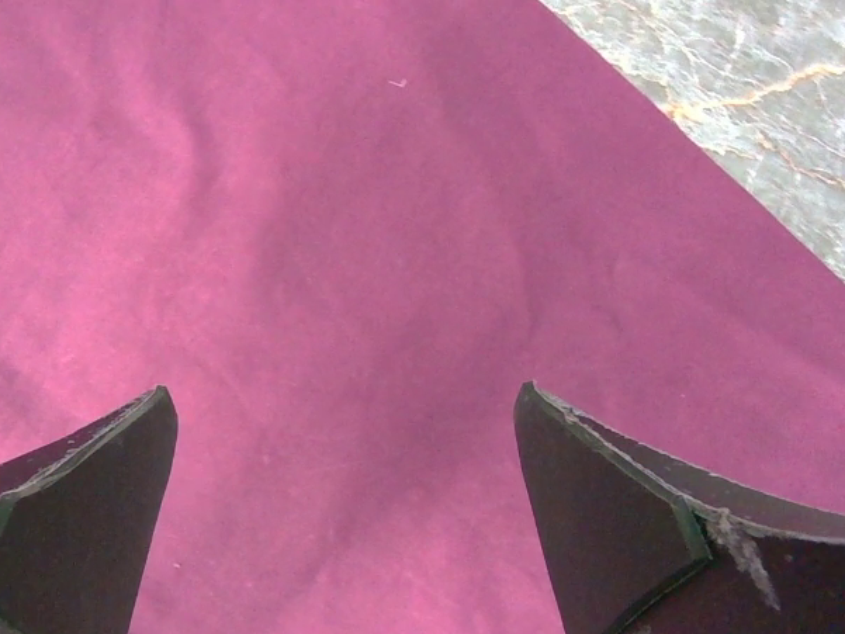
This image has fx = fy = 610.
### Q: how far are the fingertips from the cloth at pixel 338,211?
The gap between the jaw tips and the cloth at pixel 338,211 is about 4.6 in.

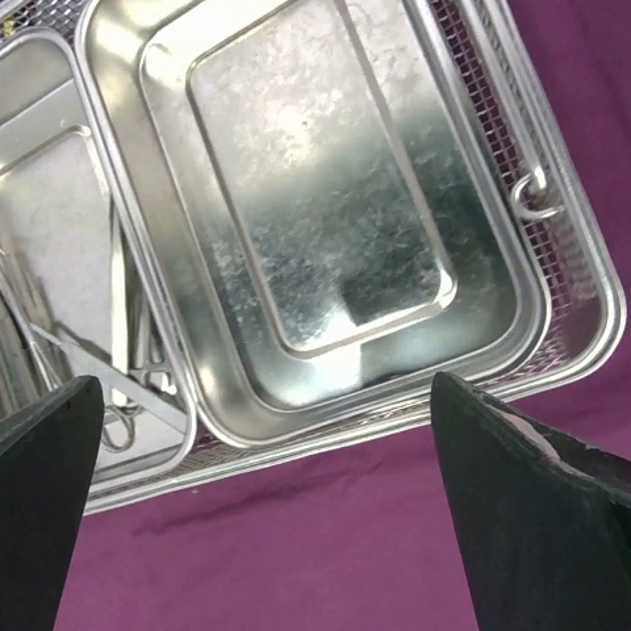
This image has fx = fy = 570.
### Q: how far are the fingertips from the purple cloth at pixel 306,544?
The gap between the jaw tips and the purple cloth at pixel 306,544 is about 7.3 in.

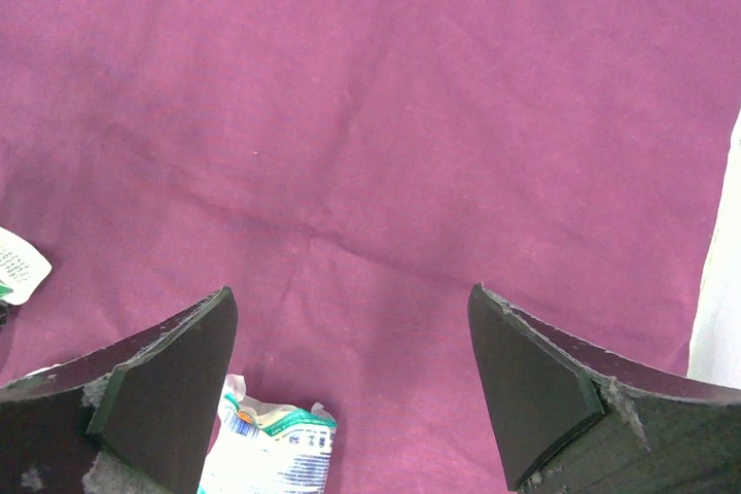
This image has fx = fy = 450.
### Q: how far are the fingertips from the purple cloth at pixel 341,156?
The gap between the jaw tips and the purple cloth at pixel 341,156 is about 5.5 in.

